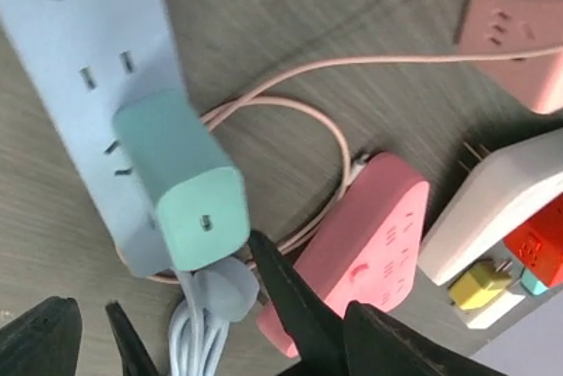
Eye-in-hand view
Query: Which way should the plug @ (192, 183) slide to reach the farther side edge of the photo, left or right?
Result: right
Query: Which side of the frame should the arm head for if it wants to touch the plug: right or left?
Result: left
